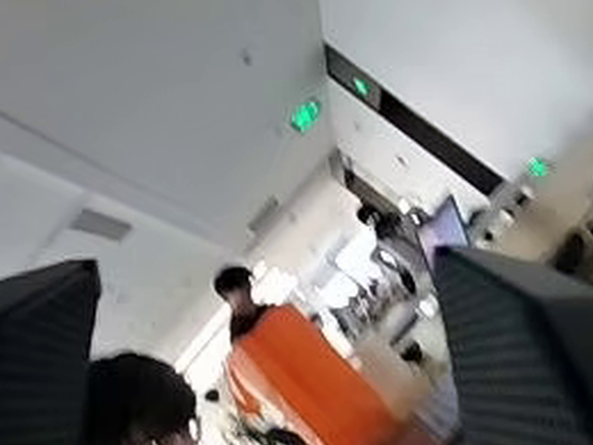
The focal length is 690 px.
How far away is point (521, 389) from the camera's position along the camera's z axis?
7.8cm

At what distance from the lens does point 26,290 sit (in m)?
0.08

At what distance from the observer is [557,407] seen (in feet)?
0.23

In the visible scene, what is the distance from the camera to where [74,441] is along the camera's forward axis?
88mm

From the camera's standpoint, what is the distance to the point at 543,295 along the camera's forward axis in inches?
3.09
